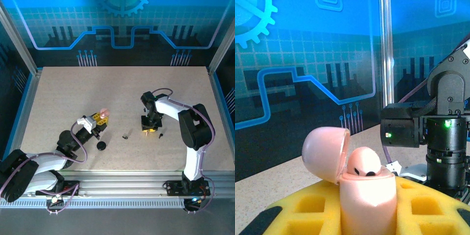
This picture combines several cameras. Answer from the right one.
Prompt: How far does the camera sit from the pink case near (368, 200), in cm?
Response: 5.7

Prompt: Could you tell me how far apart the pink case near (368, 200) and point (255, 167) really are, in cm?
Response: 60.3

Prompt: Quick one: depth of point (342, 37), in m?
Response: 0.718

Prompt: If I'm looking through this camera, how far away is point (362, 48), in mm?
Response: 792

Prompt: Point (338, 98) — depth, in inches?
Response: 29.4

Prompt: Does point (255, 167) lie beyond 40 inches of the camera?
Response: No

